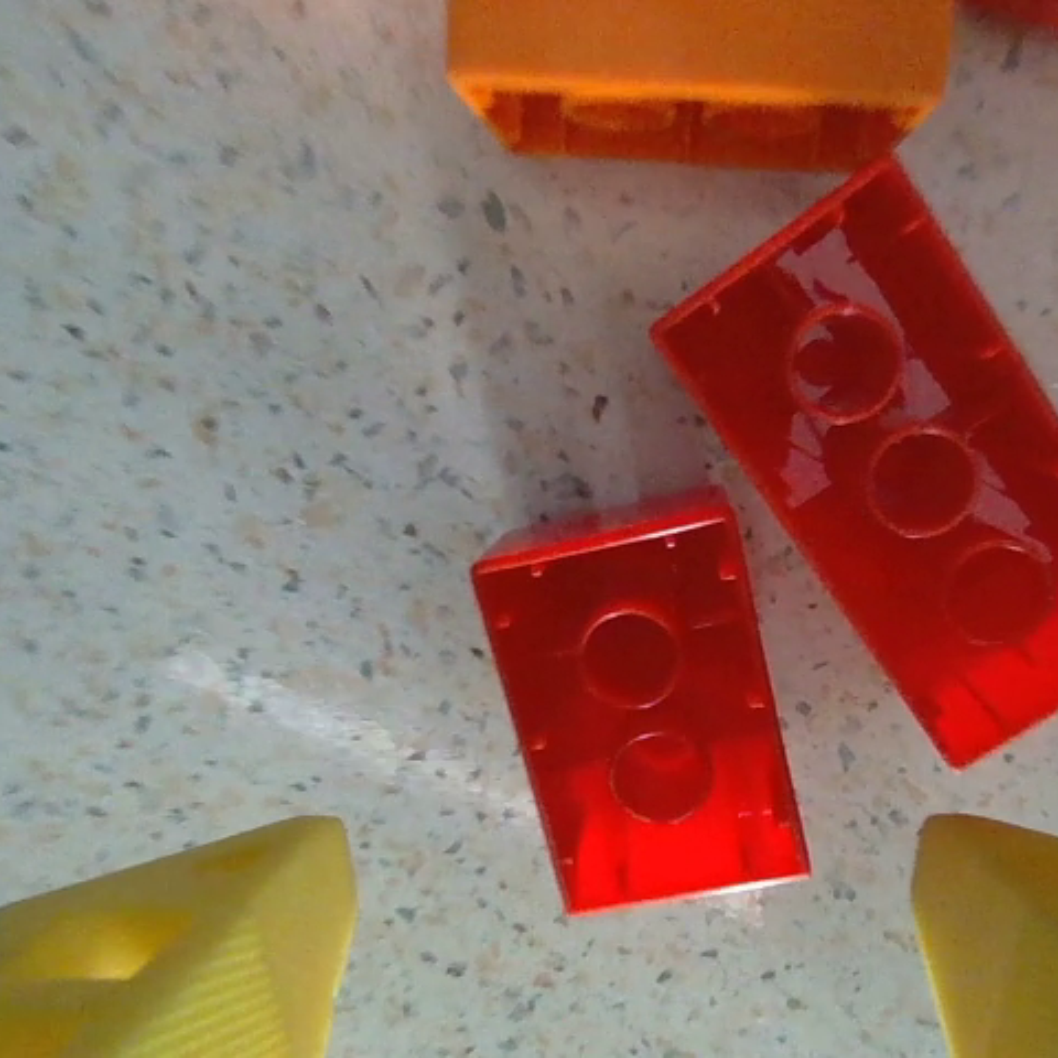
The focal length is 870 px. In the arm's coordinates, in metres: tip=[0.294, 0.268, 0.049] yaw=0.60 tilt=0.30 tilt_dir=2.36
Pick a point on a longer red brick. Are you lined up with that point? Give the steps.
Longer red brick: pixel (920, 459)
Spot straight below the gripper: (637, 796)
Gap right in the picture ≈ 0.033 m
Gap up in the picture ≈ 0.041 m
Picture right, in the arm's axes = (cos(yaw), sin(yaw)) = (cos(0.60), sin(0.60)) = (0.825, 0.565)
Picture up, in the arm's axes = (-sin(yaw), cos(yaw)) = (-0.565, 0.825)
Move = gap right * picture right + gap up * picture up = 0.033 * (0.825, 0.565) + 0.041 * (-0.565, 0.825) = (0.004, 0.052) m
Target = tip + move = (0.294, 0.268) + (0.004, 0.052) = (0.298, 0.320) m
Length of the move = sqrt(0.004^2 + 0.052^2) = 0.052 m
Lined up (within 0.02 m)? 0.052 >= 0.02, so no
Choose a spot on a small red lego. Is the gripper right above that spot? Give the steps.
Small red lego: pixel (642, 702)
Spot straight below the gripper: (637, 796)
Gap right in the picture ≈ 0.001 m
Gap up in the picture ≈ 0.012 m
Picture right, in the arm's axes = (cos(yaw), sin(yaw)) = (cos(0.60), sin(0.60)) = (0.825, 0.565)
Picture up, in the arm's axes = (-sin(yaw), cos(yaw)) = (-0.565, 0.825)
Move = gap right * picture right + gap up * picture up = 0.001 * (0.825, 0.565) + 0.012 * (-0.565, 0.825) = (-0.006, 0.010) m
Target = tip + move = (0.294, 0.268) + (-0.006, 0.010) = (0.288, 0.278) m
Length of the move = sqrt((-0.006)^2 + 0.010^2) = 0.012 m
Lined up (within 0.02 m)? 0.012 < 0.02, so yes
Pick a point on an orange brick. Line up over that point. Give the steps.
Orange brick: pixel (699, 78)
Spot straight below the gripper: (637, 796)
Gap right in the picture ≈ 0.008 m
Gap up in the picture ≈ 0.078 m
Picture right, in the arm's axes = (cos(yaw), sin(yaw)) = (cos(0.60), sin(0.60)) = (0.825, 0.565)
Picture up, in the arm's axes = (-sin(yaw), cos(yaw)) = (-0.565, 0.825)
Move = gap right * picture right + gap up * picture up = 0.008 * (0.825, 0.565) + 0.078 * (-0.565, 0.825) = (-0.037, 0.069) m
Target = tip + move = (0.294, 0.268) + (-0.037, 0.069) = (0.257, 0.337) m
Length of the move = sqrt((-0.037)^2 + 0.069^2) = 0.078 m
Lined up to begin with (within 0.02 m)? 0.078 >= 0.02, so no
